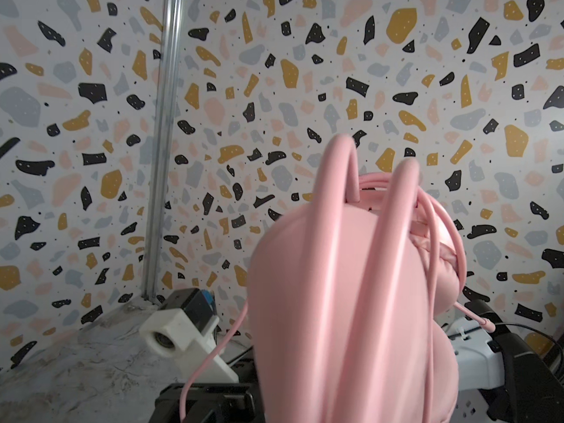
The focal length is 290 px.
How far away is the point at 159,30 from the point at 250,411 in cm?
77.5

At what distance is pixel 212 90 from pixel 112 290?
21.90 inches

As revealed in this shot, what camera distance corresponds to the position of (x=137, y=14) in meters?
0.672

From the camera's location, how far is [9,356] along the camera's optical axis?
0.614 m

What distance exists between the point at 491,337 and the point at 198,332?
31.7 centimetres

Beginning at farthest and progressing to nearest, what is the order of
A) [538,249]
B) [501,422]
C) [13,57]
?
1. [538,249]
2. [13,57]
3. [501,422]

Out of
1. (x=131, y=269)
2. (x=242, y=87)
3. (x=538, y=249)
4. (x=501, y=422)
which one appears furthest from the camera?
(x=131, y=269)

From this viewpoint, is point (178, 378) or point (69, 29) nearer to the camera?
point (69, 29)

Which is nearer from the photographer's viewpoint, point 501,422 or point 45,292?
point 501,422

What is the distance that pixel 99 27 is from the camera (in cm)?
61.0

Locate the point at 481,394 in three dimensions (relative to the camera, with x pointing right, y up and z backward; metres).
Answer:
(0.245, -0.210, -0.320)

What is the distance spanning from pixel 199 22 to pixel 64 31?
27.9 cm

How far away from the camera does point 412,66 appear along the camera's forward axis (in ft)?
2.030

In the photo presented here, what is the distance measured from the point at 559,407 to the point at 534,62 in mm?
559

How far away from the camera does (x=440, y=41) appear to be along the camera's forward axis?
594mm

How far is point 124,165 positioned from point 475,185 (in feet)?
2.639

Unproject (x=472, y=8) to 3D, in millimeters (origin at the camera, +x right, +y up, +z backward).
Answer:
(374, 368, -568)

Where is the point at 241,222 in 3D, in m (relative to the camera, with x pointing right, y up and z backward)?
(-0.106, -0.032, -0.802)

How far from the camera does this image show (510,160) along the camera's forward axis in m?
0.568

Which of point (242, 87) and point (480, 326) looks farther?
point (242, 87)

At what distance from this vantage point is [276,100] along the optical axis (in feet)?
2.367

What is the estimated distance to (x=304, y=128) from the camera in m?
0.712

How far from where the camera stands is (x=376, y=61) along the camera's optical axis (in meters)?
0.642
